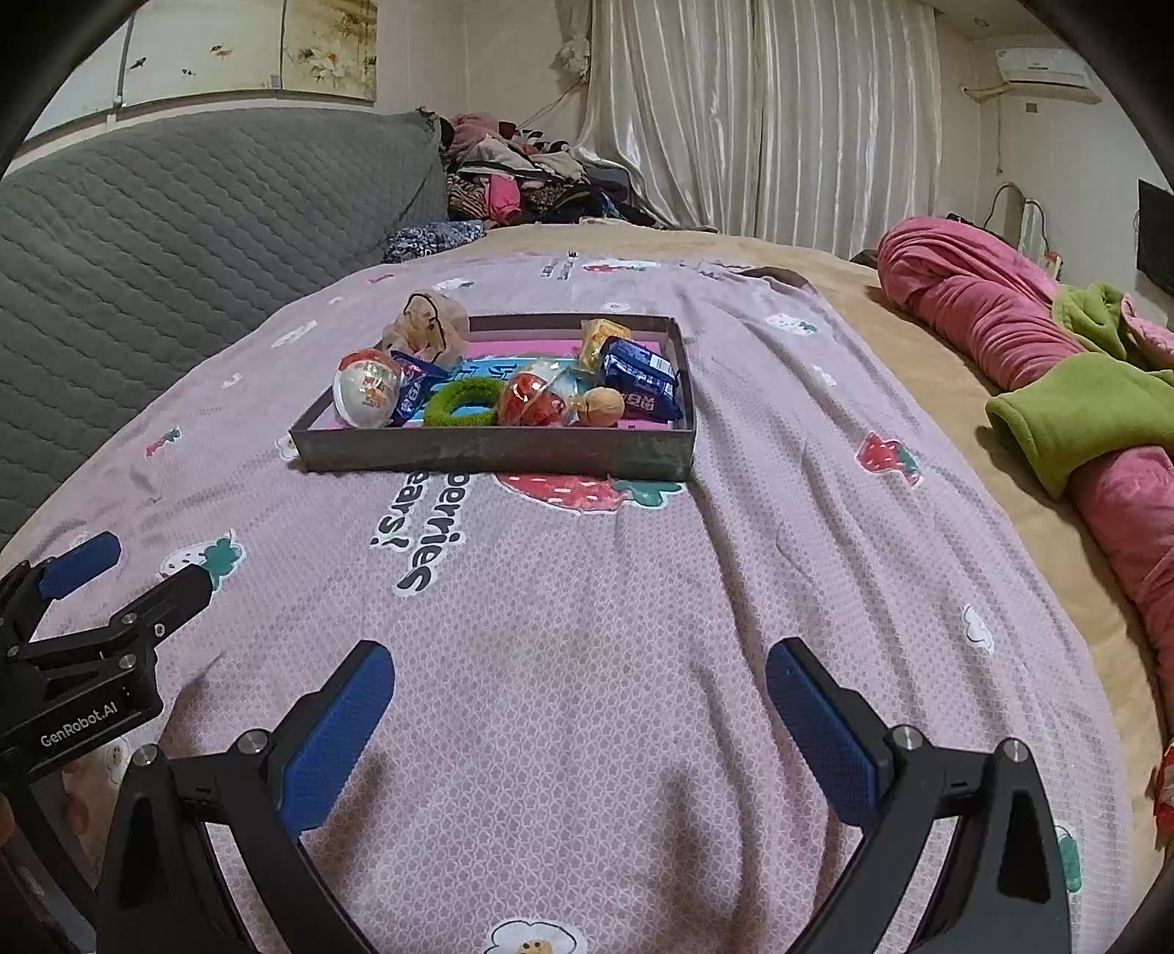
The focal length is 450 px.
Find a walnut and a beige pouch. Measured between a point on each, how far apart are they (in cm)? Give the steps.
Walnut: at (600, 406), depth ≈ 30.5 cm
Beige pouch: at (426, 323), depth ≈ 40.0 cm
Difference in the image plane ≈ 20.2 cm
Depth difference = 40.0 − 30.5 = 9.5 cm
Total distance = √(difference in the image plane² + depth difference²) = √(20.2² + 9.5²) = 22.3 cm
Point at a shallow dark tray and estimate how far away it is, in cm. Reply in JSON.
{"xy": [492, 452], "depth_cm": 29.0}
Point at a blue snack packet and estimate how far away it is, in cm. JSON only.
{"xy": [643, 379], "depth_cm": 31.7}
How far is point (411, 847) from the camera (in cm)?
11.4
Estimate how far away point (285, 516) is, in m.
0.262
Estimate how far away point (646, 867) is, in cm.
11.3
